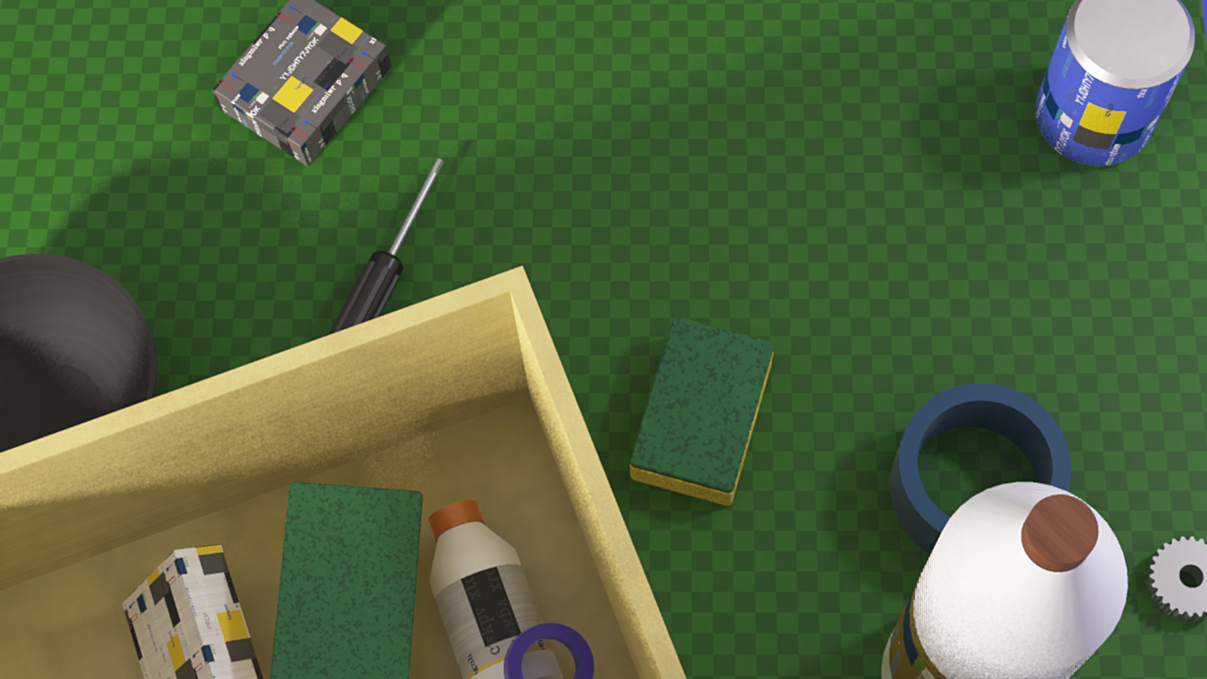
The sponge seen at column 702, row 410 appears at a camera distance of 114.5 cm.
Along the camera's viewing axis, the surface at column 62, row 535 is 110.6 cm out.
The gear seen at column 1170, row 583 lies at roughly 111.7 cm from the camera.
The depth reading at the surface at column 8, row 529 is 106.9 cm.
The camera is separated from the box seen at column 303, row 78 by 123.4 cm.
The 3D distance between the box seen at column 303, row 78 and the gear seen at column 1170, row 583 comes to 60.4 cm.
